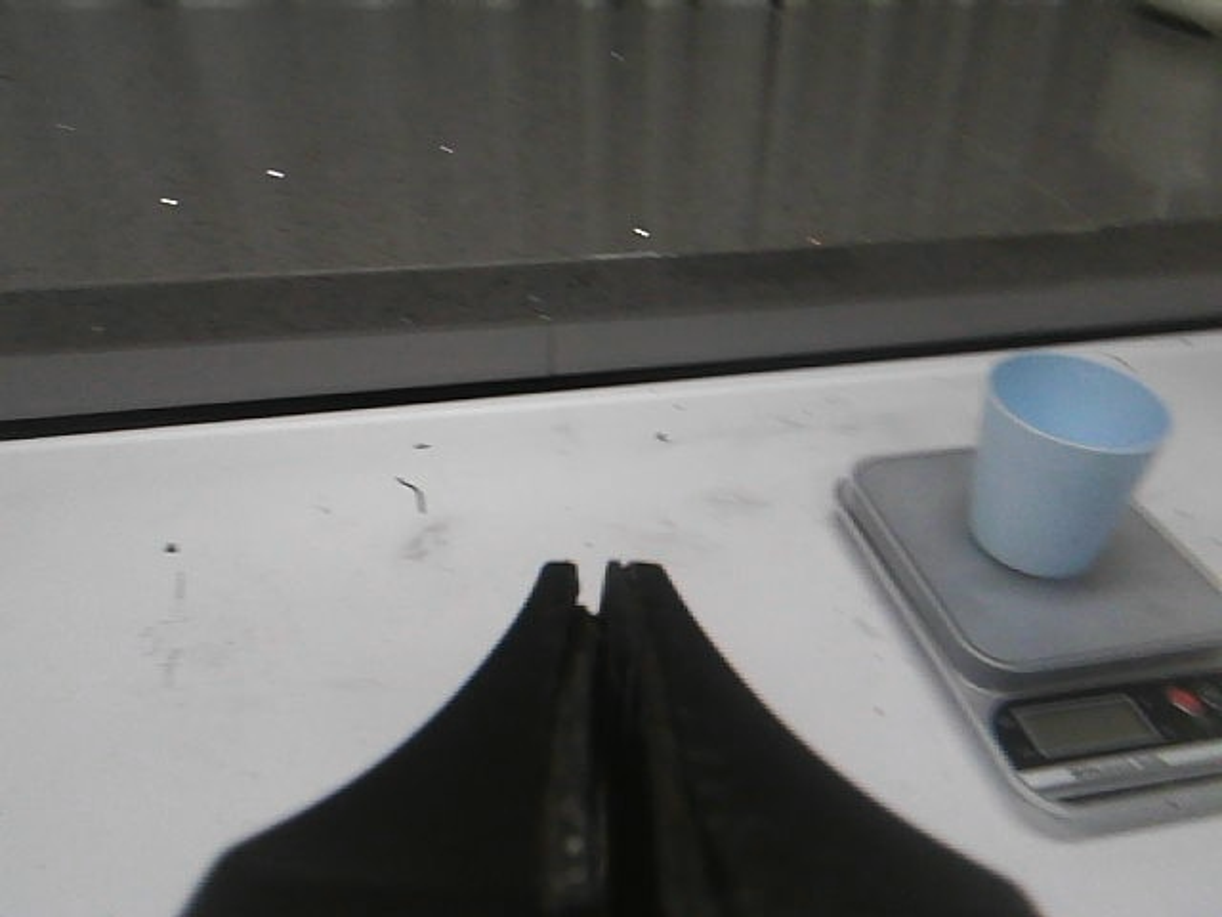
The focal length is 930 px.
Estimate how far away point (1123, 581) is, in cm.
44.1
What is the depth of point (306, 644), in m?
0.437
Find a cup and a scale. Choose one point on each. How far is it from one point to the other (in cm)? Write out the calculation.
Cup: at (1041, 449), depth ≈ 39.6 cm
Scale: at (1083, 679), depth ≈ 40.6 cm
Offset in the image plane ≈ 10.2 cm
Depth offset = 40.6 - 39.6 = 1.0 cm
Distance = sqrt(offset in the image plane^2 + depth offset^2) = sqrt(10.2^2 + 1.0^2) = 10.2 cm
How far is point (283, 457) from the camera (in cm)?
55.1
